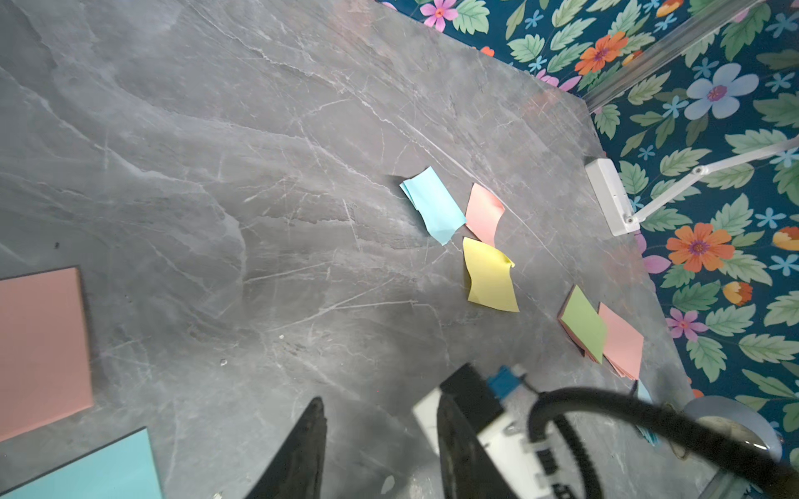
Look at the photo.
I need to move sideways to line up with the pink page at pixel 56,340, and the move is 0.183m left.
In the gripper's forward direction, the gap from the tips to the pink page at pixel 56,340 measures 0.055m.
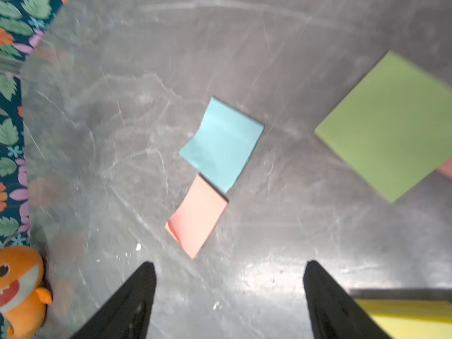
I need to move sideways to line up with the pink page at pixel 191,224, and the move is 0.041m left.
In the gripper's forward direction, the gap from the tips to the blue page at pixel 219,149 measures 0.151m.
